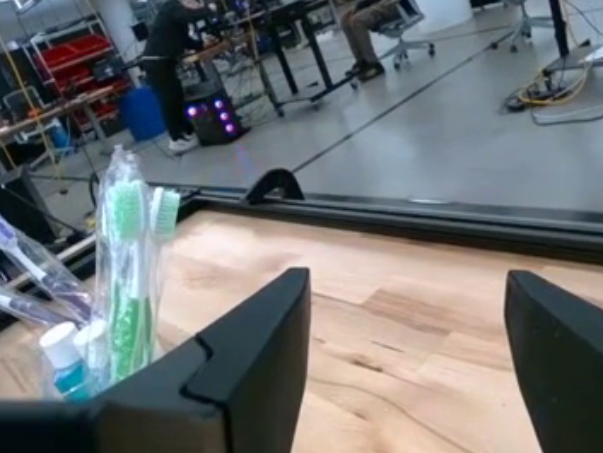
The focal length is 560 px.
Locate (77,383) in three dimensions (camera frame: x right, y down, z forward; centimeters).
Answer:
(-13.7, 9.7, 36.3)

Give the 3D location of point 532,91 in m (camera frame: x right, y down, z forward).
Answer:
(1.474, -0.861, 3.366)

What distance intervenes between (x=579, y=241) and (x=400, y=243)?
16.9cm

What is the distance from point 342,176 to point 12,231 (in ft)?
9.660

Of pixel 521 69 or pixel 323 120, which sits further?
pixel 323 120

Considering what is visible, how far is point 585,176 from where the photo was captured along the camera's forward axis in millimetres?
2273

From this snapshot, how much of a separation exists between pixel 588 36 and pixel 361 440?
396.5 cm

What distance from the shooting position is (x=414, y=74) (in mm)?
5024

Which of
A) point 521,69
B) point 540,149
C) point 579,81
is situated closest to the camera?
point 540,149

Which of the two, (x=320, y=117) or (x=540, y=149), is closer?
(x=540, y=149)

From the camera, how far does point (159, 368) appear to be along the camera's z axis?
7.1 cm

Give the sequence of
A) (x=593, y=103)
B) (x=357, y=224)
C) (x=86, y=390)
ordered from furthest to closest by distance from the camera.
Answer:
(x=593, y=103) → (x=357, y=224) → (x=86, y=390)

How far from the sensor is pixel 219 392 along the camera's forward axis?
0.064m

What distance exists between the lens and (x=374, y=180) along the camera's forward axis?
310.4cm

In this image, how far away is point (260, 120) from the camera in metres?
5.511

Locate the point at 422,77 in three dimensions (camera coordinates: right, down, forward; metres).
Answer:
(1.087, -1.329, 4.805)

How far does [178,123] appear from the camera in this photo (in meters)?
5.177

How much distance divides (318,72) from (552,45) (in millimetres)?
2374

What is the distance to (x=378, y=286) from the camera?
1.525 ft

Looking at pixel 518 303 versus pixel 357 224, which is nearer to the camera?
pixel 518 303

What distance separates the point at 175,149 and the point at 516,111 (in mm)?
3409

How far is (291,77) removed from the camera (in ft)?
17.857

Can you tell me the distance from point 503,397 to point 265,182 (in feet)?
1.541
